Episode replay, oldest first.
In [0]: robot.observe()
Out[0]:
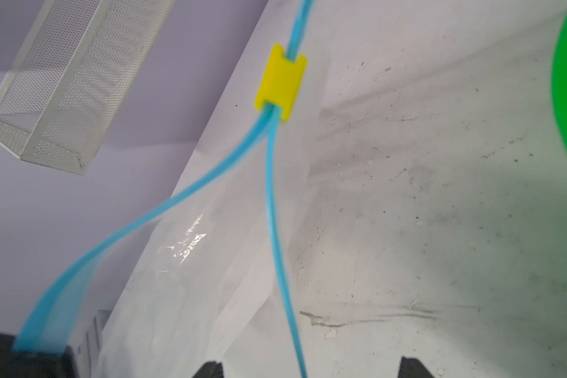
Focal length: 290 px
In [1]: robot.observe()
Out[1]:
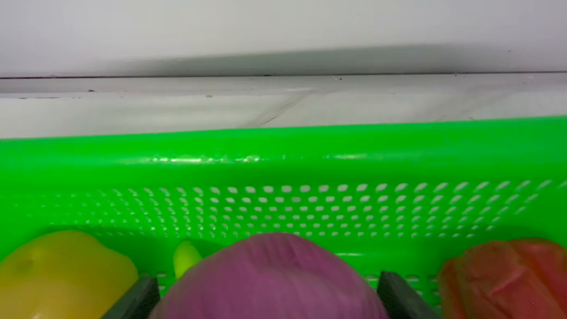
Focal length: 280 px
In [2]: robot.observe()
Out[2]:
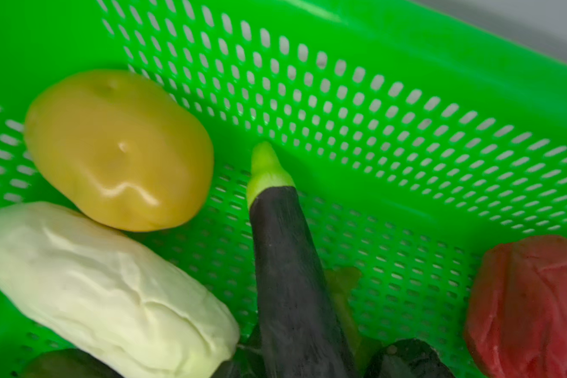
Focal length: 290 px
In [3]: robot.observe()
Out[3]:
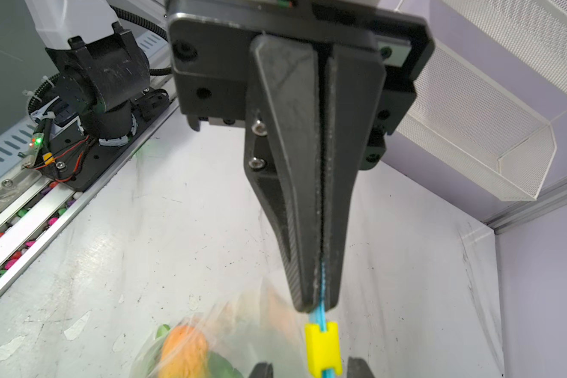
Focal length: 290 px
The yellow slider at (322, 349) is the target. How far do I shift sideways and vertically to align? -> 5 millimeters to the right and 11 millimeters up
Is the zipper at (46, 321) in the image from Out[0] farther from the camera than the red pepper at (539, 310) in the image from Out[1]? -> no
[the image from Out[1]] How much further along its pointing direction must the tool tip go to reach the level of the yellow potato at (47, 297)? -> 21 millimeters
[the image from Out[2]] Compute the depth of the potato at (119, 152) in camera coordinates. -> 123 millimeters
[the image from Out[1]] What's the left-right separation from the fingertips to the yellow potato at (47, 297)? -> 99 millimeters to the left
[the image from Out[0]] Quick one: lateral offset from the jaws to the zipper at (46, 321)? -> 71 millimeters to the left
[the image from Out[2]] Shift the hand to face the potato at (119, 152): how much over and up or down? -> 79 millimeters to the left and 53 millimeters up
